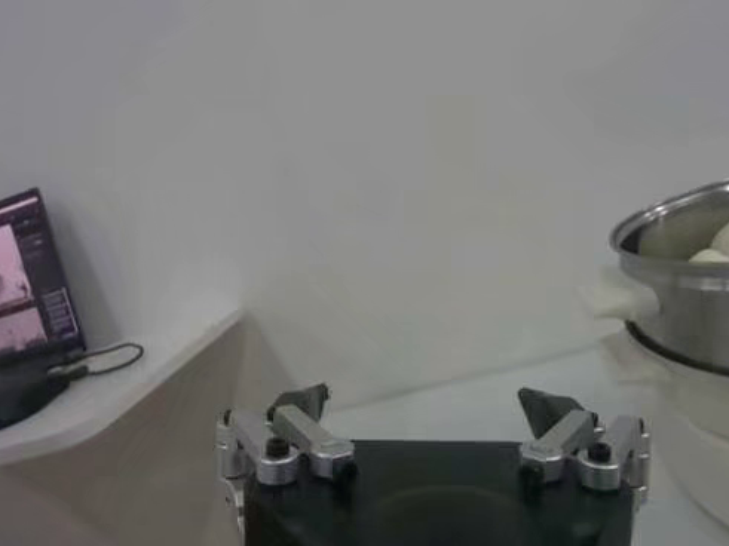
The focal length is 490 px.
point [507, 382] depth (centimeters): 67
range point [85, 254] to point [140, 137] (centimeters): 21
front-most of point [584, 279], point [131, 199]: point [584, 279]
